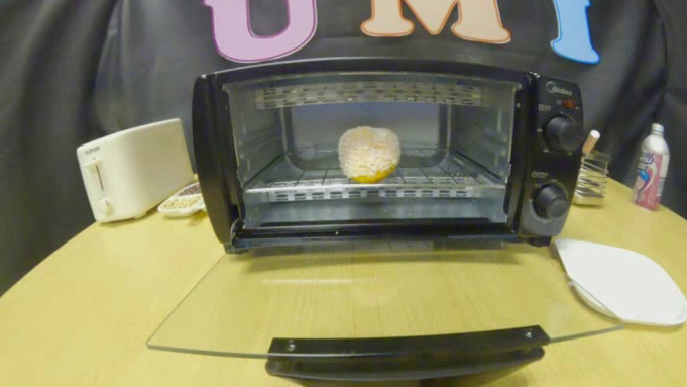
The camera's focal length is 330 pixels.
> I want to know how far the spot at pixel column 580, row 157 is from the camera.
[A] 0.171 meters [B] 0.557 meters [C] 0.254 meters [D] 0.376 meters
[C]
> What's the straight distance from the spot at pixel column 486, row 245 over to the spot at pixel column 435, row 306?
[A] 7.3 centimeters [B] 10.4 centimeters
[B]
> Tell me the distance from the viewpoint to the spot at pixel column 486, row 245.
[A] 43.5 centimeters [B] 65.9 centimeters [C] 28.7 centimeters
[C]
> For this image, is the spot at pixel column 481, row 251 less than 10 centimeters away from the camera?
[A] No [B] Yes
[A]
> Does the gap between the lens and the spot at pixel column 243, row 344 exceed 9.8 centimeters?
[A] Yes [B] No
[A]
